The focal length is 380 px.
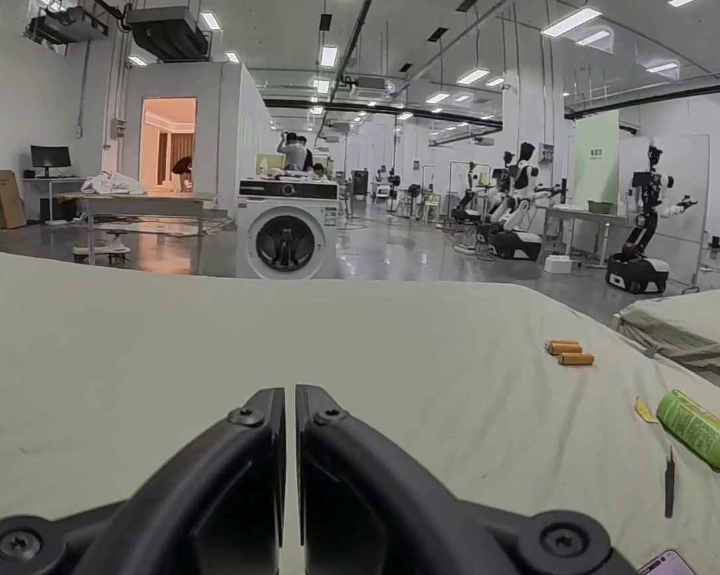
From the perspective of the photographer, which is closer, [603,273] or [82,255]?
[82,255]

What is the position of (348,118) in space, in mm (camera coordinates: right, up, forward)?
(-187, 3642, 7629)

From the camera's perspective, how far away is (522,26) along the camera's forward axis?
5840 millimetres

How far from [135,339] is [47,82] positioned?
6842 mm

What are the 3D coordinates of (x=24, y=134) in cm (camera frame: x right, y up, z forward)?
(-518.8, 223.2, 392.0)

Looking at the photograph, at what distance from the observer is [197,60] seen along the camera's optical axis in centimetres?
579.3

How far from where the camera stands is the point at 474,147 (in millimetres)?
7840

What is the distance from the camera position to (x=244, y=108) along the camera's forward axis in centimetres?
654.1

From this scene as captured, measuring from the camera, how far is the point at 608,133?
14.046 feet

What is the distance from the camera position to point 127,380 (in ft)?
1.53

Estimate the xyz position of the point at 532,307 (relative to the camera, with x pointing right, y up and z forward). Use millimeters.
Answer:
(471, -65, 980)

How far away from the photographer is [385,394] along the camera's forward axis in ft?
1.77

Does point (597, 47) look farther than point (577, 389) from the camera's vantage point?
Yes

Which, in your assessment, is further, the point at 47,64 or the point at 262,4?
the point at 262,4

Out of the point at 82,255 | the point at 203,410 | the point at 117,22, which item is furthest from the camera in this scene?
the point at 117,22

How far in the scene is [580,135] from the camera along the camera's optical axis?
195.71 inches

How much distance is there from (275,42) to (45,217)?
629.4 cm

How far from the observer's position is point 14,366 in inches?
15.86

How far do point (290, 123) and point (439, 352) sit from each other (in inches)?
317.01

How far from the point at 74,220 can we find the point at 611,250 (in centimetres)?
827.5

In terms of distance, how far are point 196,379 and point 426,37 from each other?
954.3cm

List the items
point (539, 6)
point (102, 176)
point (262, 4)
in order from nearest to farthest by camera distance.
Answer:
point (102, 176) < point (539, 6) < point (262, 4)

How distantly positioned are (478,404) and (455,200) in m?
7.82
